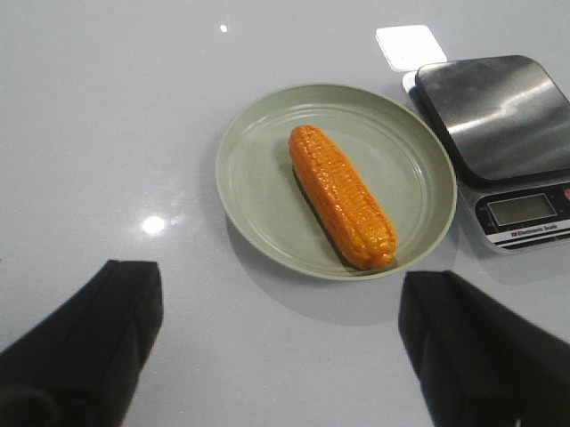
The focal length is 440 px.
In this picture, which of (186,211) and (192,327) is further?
(186,211)

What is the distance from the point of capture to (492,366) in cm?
7.7

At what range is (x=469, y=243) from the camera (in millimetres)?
365

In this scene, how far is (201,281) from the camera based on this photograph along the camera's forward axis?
1.074 feet

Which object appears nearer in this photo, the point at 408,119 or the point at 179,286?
the point at 179,286

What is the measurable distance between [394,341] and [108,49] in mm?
394

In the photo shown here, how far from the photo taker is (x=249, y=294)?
12.78 inches

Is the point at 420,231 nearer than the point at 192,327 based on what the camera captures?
No

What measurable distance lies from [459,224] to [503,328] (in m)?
0.312

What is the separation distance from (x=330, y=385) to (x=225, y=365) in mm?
72

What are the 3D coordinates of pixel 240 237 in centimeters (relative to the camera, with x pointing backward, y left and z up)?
(-34.9, 3.6, -3.6)

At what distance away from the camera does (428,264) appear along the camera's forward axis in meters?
0.350

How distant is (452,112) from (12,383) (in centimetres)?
38.9

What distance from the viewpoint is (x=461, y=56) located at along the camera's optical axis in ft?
1.633

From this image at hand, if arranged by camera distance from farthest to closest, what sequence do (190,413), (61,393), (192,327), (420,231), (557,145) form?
(557,145) → (420,231) → (192,327) → (190,413) → (61,393)

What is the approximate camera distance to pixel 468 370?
7.7cm

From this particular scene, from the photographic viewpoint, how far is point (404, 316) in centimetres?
10.4

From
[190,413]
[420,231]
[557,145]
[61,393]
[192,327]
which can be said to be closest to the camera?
[61,393]

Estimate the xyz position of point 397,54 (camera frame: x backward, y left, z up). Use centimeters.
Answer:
(-49.0, -12.5, 15.5)

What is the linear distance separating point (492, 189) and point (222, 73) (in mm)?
280

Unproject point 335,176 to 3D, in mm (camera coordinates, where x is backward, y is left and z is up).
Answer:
(-336, -38, 13)

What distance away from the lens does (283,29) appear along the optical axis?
0.500 m

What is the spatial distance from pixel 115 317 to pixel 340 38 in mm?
468
